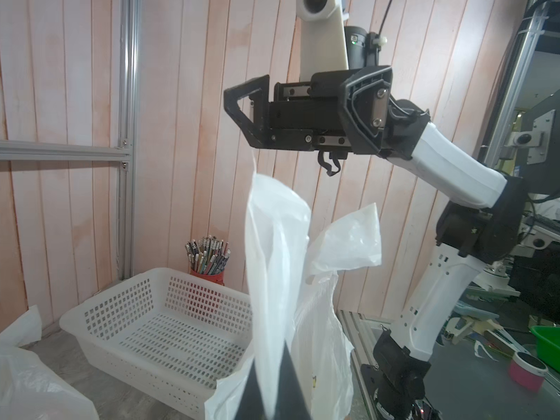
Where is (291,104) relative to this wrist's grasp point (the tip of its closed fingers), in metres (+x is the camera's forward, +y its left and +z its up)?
(0.146, -0.013, 0.152)

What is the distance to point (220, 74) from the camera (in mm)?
671

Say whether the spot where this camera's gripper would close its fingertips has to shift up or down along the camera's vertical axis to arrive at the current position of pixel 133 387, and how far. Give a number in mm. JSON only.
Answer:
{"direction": "down", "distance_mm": 252}

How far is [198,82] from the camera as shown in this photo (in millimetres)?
674

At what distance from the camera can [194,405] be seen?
368 mm

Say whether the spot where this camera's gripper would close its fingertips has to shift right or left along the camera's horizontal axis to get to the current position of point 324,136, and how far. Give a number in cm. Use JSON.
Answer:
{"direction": "right", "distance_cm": 4.7}

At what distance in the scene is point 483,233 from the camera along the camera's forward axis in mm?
385

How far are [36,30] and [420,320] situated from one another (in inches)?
34.57

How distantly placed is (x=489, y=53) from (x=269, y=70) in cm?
60.1

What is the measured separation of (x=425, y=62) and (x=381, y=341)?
685 mm

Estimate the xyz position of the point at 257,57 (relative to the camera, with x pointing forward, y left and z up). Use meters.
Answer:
(0.665, 0.064, 0.400)

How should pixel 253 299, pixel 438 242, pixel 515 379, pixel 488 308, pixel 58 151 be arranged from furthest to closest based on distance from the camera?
pixel 488 308 → pixel 515 379 → pixel 58 151 → pixel 438 242 → pixel 253 299

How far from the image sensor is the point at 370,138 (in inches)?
8.88

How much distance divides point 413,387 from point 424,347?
0.072 m

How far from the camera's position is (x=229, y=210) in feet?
2.391

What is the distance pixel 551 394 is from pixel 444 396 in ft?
1.031

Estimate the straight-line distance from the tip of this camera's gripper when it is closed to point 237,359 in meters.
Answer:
0.508

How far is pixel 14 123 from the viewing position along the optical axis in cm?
42.6

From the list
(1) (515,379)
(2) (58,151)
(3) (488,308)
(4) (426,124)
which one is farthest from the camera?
(3) (488,308)

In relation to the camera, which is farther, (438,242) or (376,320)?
(376,320)

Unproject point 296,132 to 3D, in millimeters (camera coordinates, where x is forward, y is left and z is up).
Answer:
(247, -17, 75)

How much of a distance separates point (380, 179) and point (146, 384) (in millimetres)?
719

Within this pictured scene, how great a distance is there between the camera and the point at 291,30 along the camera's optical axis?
0.656 metres

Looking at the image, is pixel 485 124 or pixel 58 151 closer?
pixel 58 151

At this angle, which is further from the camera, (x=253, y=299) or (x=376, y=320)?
(x=376, y=320)

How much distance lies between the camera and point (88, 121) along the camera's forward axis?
0.571m

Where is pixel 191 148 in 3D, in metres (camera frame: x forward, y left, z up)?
(0.701, 0.264, 0.172)
